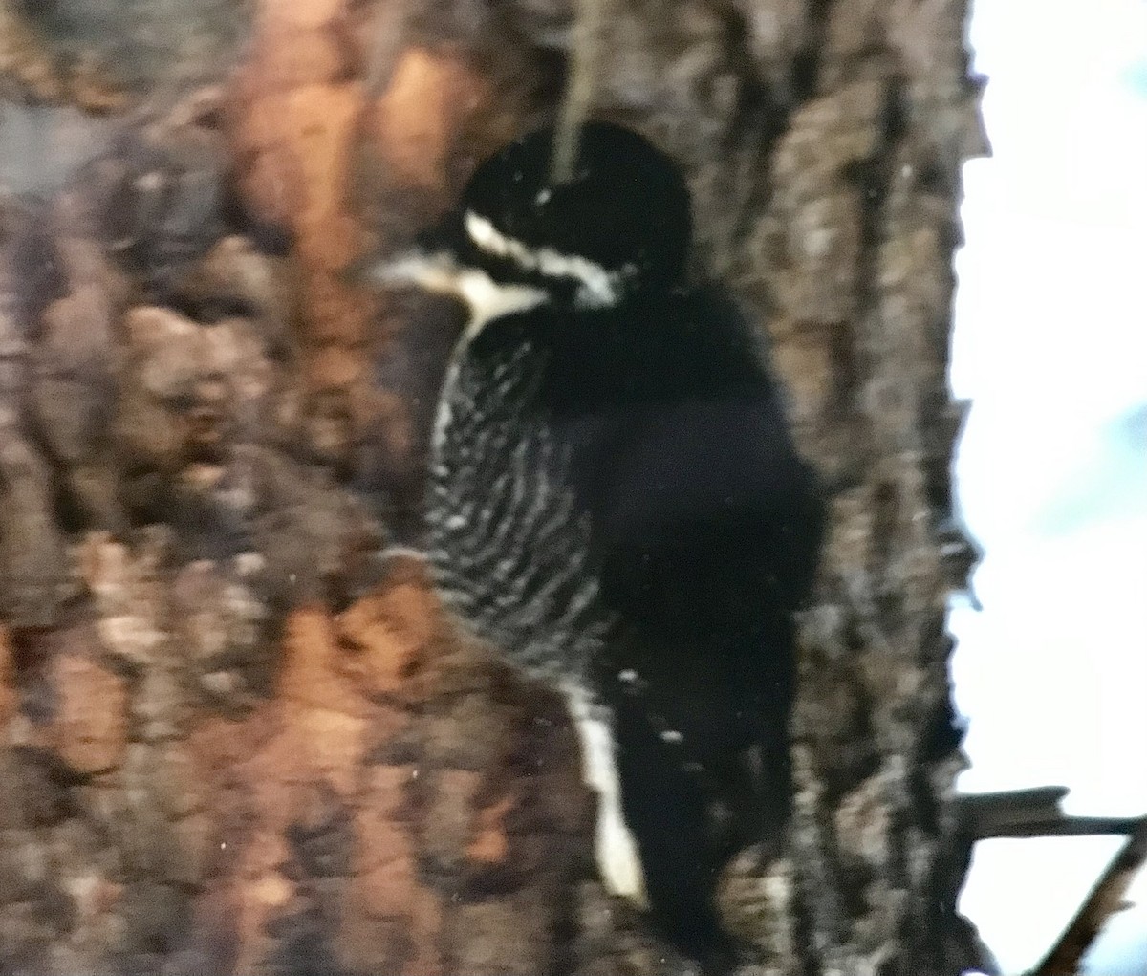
[INFO] the point at <400, 755> distance from viewpoint: 492 mm
[INFO] true distance the woodpecker located at <621, 500> to the point at <400, 755>: 91 mm
[INFO] estimated depth of the woodpecker located at <621, 500>: 453 mm
[INFO] the point at <57, 258> observed depth: 454 mm
[INFO] the point at <492, 639> depth (from camera): 477 mm
[INFO] depth to the point at <648, 507>: 453 mm
